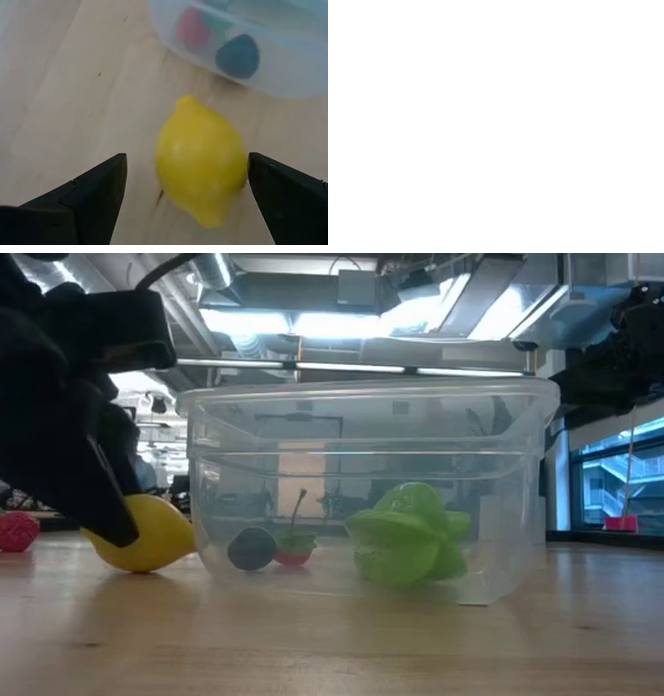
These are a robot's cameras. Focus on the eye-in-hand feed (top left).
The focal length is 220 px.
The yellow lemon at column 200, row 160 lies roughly 0.02m from the fingertips.
